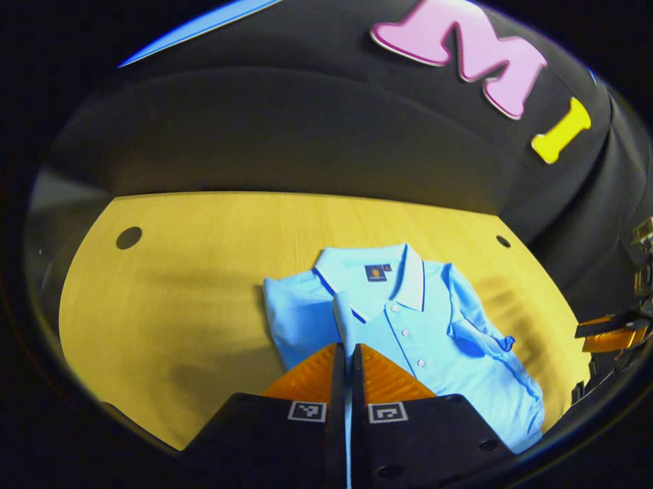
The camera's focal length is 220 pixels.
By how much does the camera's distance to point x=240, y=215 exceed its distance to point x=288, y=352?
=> about 0.161 m
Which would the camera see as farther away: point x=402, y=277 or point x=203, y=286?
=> point x=402, y=277
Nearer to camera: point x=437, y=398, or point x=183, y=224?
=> point x=437, y=398
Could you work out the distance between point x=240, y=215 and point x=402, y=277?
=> about 0.281 m
